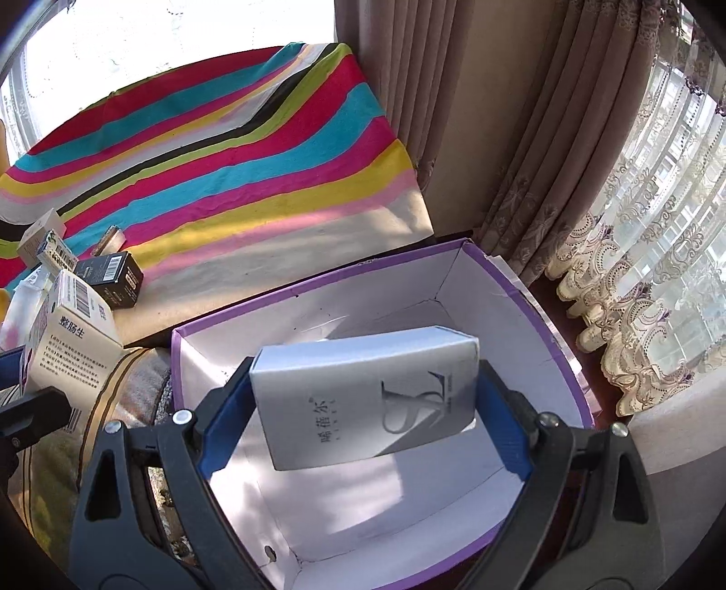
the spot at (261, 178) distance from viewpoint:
32.2 cm
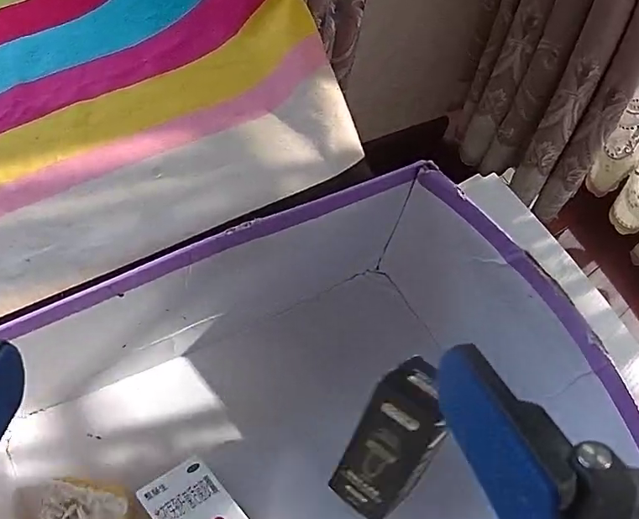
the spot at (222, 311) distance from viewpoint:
30.1 cm
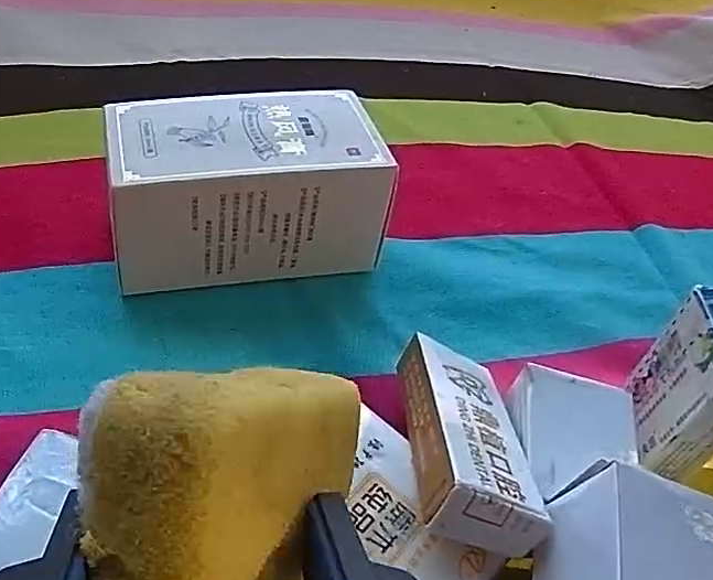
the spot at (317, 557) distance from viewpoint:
9.9 cm
